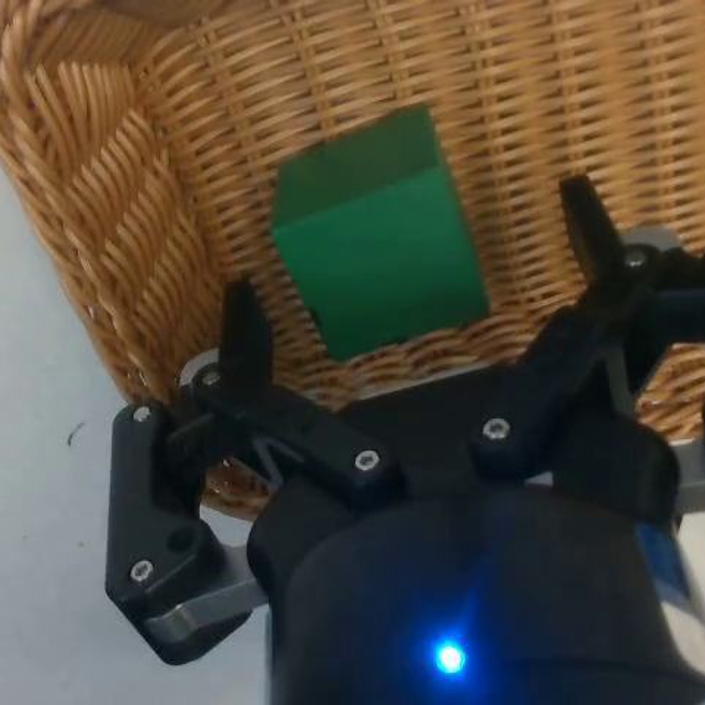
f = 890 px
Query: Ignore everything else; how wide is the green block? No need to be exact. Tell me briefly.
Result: Probably around 52 millimeters.
